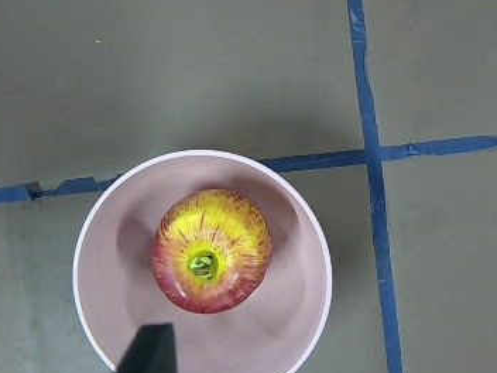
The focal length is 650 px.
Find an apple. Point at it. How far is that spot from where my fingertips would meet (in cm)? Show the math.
Where the fingertips would meet: pixel (371, 340), depth ≈ 16.0 cm
Apple: pixel (213, 240), depth ≈ 37.5 cm
Forward = object depth − fingertip depth = 37.5 − 16.0 = 21.5 cm
Right of the fingertips ≈ -7.6 cm
Down from the fingertips ≈ 2.4 cm
Total distance = √(forward² + right² + down²) = √(21.5² + (-7.6)² + 2.4²) = 22.9 cm
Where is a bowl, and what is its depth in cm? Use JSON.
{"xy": [239, 352], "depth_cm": 41.7}
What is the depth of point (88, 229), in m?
0.375
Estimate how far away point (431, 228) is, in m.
0.436
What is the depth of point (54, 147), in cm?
44.6
